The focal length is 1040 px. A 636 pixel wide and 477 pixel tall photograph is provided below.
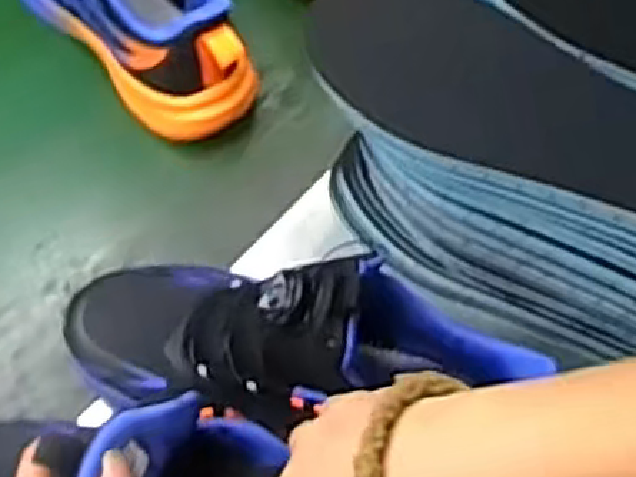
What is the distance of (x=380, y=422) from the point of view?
1.212 feet

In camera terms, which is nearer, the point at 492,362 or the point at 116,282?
the point at 492,362

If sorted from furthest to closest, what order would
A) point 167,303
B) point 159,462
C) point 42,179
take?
point 42,179 → point 167,303 → point 159,462

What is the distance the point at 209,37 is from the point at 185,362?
189 mm

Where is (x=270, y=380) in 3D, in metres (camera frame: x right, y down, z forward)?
(-0.023, 0.068, 0.496)

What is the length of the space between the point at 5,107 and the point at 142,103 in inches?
4.35

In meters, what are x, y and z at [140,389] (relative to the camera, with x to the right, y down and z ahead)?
(-0.093, 0.079, 0.539)

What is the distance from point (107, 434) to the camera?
427 millimetres

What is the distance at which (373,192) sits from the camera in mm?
604

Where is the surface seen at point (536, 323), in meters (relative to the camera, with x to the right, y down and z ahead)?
(0.123, 0.048, 0.595)

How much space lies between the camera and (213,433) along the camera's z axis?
1.585ft

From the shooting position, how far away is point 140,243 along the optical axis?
2.195 ft

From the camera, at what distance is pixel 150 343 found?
0.543 metres

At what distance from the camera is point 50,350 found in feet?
2.051

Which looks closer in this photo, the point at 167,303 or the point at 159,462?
the point at 159,462

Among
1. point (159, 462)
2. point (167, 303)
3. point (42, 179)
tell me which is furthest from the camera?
point (42, 179)

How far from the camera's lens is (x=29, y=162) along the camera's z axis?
2.277 ft

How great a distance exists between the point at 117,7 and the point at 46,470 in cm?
31.1

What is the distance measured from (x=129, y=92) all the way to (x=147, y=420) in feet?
0.997

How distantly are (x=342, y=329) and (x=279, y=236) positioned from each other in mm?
192

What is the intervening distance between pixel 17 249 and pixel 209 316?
0.622ft

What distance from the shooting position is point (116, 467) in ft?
1.392
